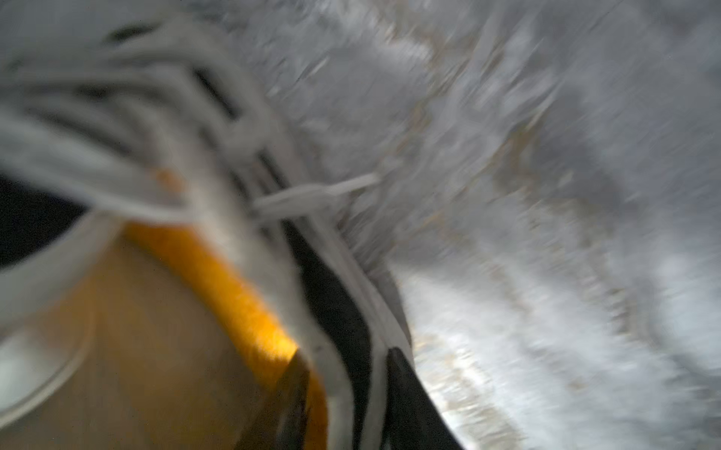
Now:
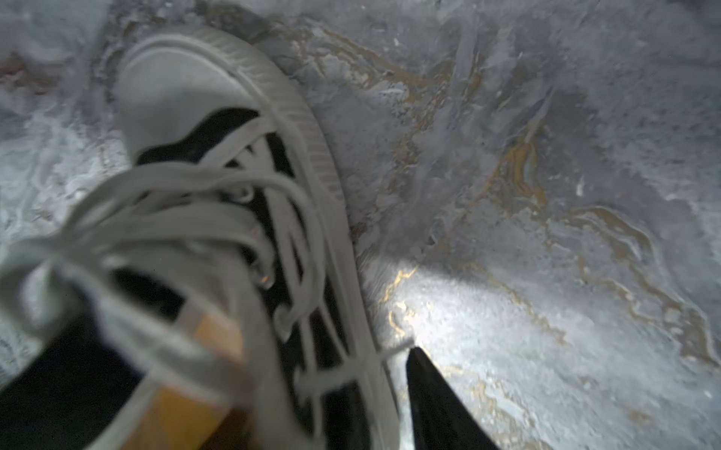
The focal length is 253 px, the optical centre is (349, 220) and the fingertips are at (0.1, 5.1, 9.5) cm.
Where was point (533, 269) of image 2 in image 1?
[516, 248]
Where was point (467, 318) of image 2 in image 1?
[449, 291]
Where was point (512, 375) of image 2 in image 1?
[480, 346]
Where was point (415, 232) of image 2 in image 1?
[414, 200]
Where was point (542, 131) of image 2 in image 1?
[543, 121]
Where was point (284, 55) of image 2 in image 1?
out of view
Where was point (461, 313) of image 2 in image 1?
[444, 285]
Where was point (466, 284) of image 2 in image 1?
[453, 257]
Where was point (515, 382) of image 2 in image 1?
[481, 353]
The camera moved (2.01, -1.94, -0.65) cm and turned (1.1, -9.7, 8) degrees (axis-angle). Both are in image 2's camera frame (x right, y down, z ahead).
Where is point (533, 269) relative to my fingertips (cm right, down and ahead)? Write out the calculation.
In image 1: (516, 248)
Lens distortion: small
Without the rotation = (516, 248) rotated by (-1.1, 9.7, -8) degrees = (589, 227)
Parallax in x = 589 - 533 = 56 px
Pixels from centre = 589 - 349 = 240 px
Depth = (focal length * move right - pixels from centre * move ahead) / parallax = (253 * 2.01 - 240 * (-0.65)) / 56 = (508.53 - (-156)) / 56 = 664.53 / 56 = 11.9 cm
Right of the camera = (x - centre x) * depth / focal length = (533 - 349) * 11.9 / 253 = 8.7 cm
Down from the camera = (y - centre y) * depth / focal length = (269 - 220) * 11.9 / 253 = 2.3 cm
Offset = (right, down, depth) - fingertips = (8.7, 2.3, 11.9) - (0.1, 5.1, 9.5) = (8.6, -2.8, 2.4) cm
Is that point where the fingertips would close? no
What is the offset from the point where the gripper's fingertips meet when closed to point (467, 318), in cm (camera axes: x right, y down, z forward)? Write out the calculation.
In image 1: (449, 291)
Lens distortion: small
Without the rotation = (449, 291) rotated by (-1.1, 9.7, -8) degrees = (514, 284)
Parallax in x = 514 - 467 = 47 px
Pixels from centre = 514 - 349 = 165 px
Depth = (focal length * move right - pixels from centre * move ahead) / parallax = (253 * 2.01 - 165 * (-0.65)) / 47 = (508.53 - (-107.25)) / 47 = 615.78 / 47 = 13.1 cm
Right of the camera: about 6.1 cm
Down from the camera: about 4.8 cm
Offset = (right, down, depth) - fingertips = (6.1, 4.8, 13.1) - (0.1, 5.1, 9.5) = (6.0, -0.3, 3.6) cm
Is that point where the fingertips would close? no
